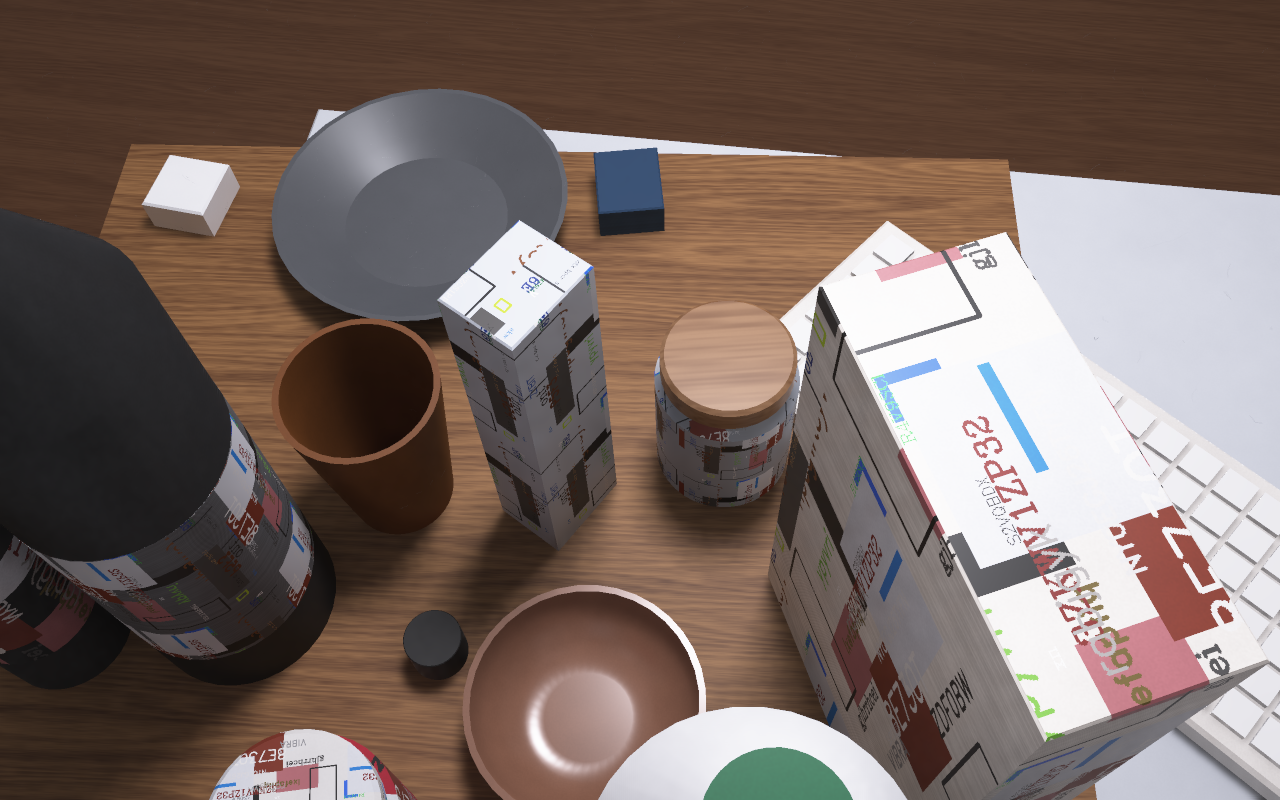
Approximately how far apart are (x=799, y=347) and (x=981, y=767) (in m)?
0.304

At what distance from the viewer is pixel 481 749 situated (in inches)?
20.04

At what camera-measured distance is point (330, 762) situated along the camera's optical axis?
43.6cm

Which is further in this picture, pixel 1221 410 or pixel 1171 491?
pixel 1221 410

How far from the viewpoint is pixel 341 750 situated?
0.438m

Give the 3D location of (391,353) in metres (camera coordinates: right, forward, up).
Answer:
(-0.115, 0.545, 0.022)

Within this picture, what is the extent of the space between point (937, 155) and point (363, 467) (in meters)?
1.164

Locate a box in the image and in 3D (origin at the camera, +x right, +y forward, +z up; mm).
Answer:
(986, 542), at (93, 316, -38)

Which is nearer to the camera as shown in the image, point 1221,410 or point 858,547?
point 858,547

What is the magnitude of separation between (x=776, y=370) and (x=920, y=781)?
0.185 m

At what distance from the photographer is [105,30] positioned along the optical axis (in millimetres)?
1653

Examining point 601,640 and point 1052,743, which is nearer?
point 1052,743

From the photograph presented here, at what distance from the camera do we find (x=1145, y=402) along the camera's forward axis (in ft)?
1.956

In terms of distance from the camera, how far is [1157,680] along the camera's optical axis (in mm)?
297

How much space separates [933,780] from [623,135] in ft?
4.045

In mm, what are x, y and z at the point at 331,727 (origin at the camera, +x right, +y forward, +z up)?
(-142, 540, -151)

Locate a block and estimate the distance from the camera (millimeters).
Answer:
(191,195), 672 millimeters

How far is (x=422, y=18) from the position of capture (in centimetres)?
164.7

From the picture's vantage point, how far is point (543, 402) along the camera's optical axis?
46.5 cm
